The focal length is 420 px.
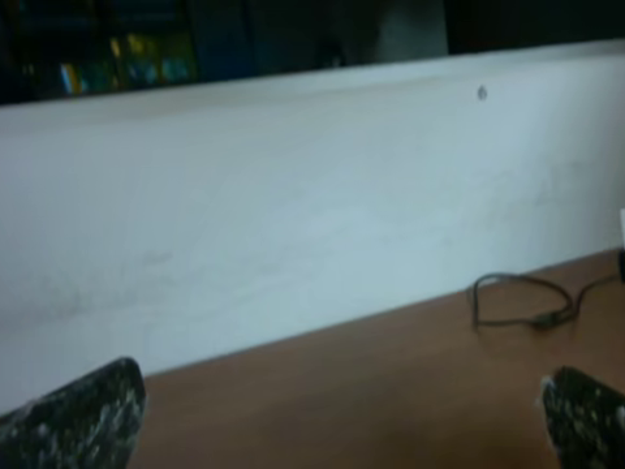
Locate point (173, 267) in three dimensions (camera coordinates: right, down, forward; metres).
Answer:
(-0.192, 0.047, 0.614)

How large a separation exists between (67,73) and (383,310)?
2.261ft

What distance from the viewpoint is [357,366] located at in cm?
57.4

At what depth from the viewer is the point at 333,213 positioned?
0.646 m

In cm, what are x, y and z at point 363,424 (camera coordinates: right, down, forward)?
(5.8, 21.3, 47.1)

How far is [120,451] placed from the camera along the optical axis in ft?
0.291

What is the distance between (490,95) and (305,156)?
31.8 cm

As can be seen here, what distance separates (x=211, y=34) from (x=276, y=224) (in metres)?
0.431

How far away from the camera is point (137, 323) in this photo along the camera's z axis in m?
0.621

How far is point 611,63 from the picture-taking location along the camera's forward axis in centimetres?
68.9

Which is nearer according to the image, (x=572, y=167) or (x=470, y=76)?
(x=470, y=76)

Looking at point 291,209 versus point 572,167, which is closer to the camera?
point 291,209

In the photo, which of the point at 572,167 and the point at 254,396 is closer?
the point at 254,396

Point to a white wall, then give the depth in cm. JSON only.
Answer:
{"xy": [262, 207], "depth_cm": 62.0}

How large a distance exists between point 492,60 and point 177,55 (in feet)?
1.852

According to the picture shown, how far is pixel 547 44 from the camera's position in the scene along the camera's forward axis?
2.703 ft

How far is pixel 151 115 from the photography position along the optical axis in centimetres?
55.9

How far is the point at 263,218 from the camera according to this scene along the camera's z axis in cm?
62.4
